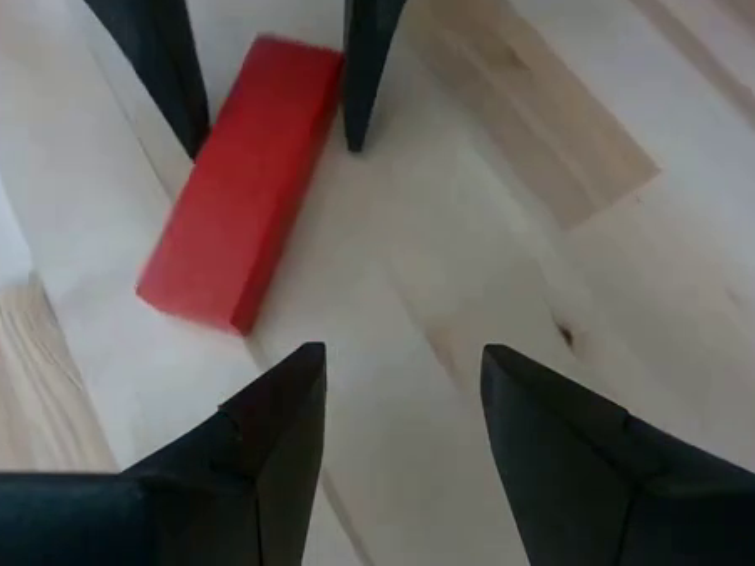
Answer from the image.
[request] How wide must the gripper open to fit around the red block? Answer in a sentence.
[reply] To grasp the red block, the gripper must open about 1.3 inches.
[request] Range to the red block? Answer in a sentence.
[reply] The red block is at a depth of 5.7 inches.
